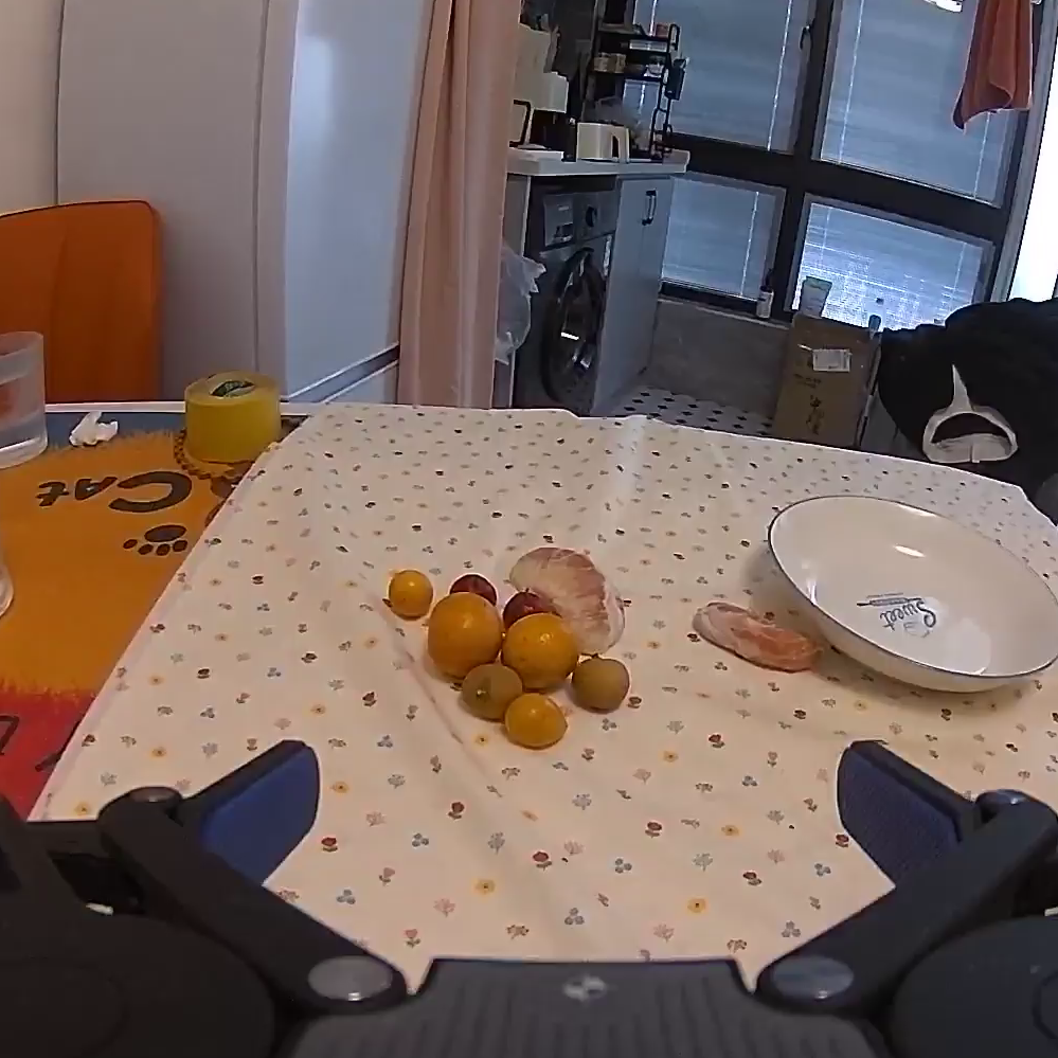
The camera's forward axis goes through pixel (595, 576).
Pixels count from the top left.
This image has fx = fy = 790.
Q1. What is the camera-relative position of the yellow tape roll, in cm, with the axes x forward, y right, z down?
A1. [55.5, -27.3, -11.6]

